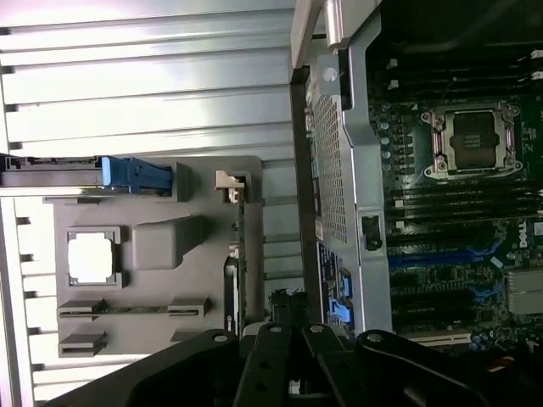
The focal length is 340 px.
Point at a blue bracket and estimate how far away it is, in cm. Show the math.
Location: (134, 174)
Edges: (135, 194), (137, 159)
Apparent size = √((137 - 135)² + (194 - 159)²) = 35 px
Real size ≈ 2.4 cm
Depth = focal length · real size / apparent size = 340 · 2.4 / 35 = 23.3 cm
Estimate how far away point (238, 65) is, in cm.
34.9
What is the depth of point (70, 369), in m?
0.360
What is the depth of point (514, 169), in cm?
33.6
